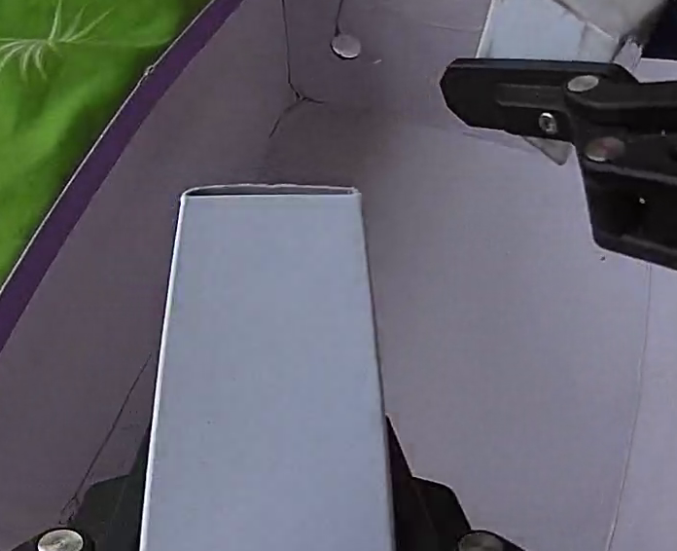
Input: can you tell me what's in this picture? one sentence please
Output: a long white carton sits between black gripper jaws over a greyish-purple surface with a purple edge, with green patterned fabric at the left and another black gripper-like part at the upper right.
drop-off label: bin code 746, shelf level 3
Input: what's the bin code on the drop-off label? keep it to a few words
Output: bin code 746
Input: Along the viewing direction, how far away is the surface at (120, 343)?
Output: Roughly 9.7 inches.
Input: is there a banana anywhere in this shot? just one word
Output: no
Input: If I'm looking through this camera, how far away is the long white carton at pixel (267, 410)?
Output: About 3.4 inches from the camera.
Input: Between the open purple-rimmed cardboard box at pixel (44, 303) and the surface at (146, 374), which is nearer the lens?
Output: That would be the open purple-rimmed cardboard box at pixel (44, 303).
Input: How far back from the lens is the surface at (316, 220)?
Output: It's roughly 4.4 inches from the lens.
